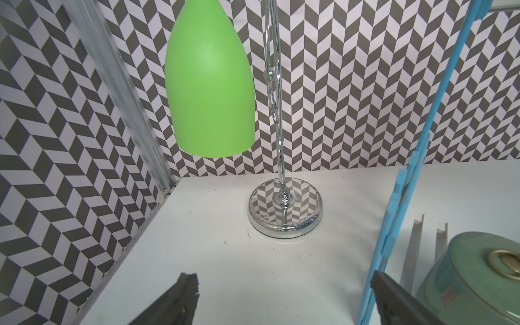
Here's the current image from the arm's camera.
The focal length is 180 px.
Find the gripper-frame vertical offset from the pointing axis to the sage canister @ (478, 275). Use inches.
The gripper should go 2.0 inches down.
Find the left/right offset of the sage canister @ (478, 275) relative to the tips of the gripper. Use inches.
6.7 inches to the right, approximately.
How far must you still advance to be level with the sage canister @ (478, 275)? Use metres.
Still 0.037 metres.
